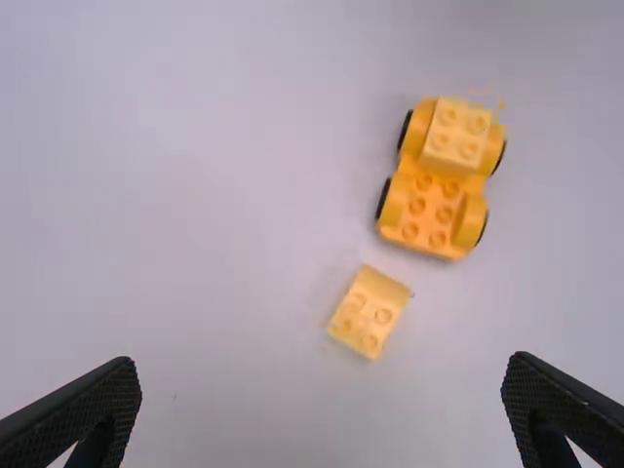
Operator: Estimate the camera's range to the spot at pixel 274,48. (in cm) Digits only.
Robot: 26.8
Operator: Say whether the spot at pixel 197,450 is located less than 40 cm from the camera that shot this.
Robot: yes
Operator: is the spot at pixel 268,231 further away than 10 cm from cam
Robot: yes
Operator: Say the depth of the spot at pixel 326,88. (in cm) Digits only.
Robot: 26.0
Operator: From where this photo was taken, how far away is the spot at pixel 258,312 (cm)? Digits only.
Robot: 22.9
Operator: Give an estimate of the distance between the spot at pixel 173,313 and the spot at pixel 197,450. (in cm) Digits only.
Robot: 7.9
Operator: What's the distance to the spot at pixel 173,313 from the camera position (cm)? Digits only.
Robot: 23.1
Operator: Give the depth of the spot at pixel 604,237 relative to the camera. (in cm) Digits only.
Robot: 23.1
